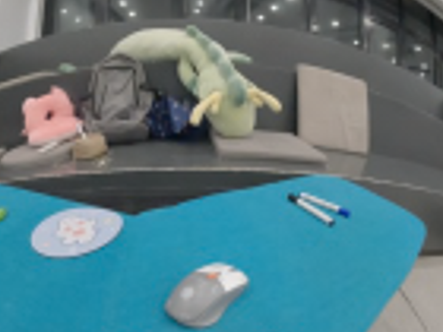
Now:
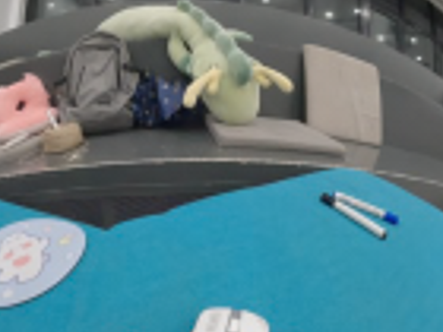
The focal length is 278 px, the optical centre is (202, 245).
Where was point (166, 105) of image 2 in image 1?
[176, 122]
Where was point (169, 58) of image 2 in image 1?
[179, 79]
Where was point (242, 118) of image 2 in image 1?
[239, 132]
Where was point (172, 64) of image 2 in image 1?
[181, 85]
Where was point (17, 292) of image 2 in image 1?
[79, 249]
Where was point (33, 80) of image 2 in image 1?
[59, 93]
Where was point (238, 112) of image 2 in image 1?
[236, 127]
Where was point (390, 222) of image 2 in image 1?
[343, 216]
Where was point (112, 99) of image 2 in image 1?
[131, 115]
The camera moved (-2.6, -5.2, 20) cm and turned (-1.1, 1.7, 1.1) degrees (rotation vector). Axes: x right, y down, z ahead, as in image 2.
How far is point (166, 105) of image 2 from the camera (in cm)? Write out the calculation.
Match in image 1: (176, 122)
Lens distortion: too large to triangulate
Estimated depth ≈ 93.3 cm
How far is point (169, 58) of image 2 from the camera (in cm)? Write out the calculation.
Match in image 1: (179, 79)
Lens distortion: too large to triangulate
Estimated depth ≈ 98.2 cm
